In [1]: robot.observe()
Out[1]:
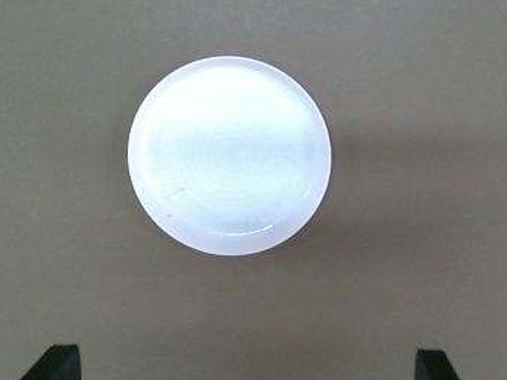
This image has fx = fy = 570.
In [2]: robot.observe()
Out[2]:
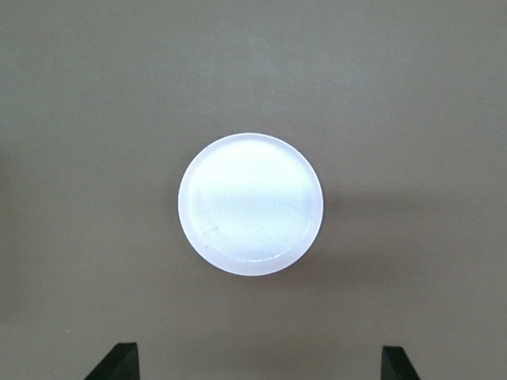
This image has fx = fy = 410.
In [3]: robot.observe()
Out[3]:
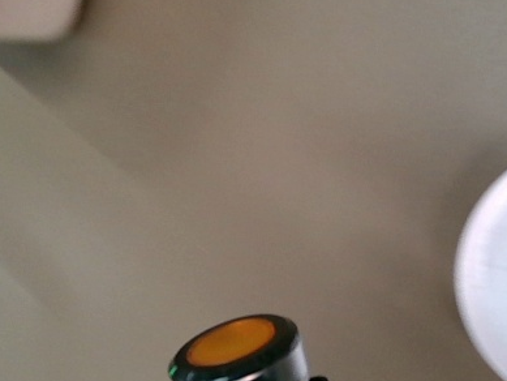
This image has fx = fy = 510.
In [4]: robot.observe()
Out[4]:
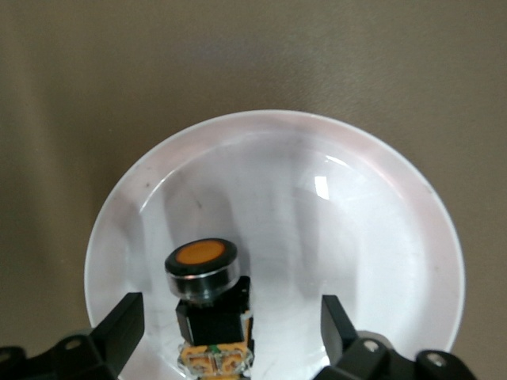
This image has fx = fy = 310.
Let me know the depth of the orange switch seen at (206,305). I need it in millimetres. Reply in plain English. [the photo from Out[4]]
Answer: I'd estimate 139mm.
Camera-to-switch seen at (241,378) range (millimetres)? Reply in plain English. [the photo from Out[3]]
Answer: It's about 117mm away.
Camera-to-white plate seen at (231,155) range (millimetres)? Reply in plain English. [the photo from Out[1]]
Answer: Close to 532mm.
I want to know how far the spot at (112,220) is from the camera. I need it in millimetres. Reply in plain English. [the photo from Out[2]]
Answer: The depth is 565mm.
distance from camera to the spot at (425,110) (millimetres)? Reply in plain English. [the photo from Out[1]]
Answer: Somewhere near 510mm.
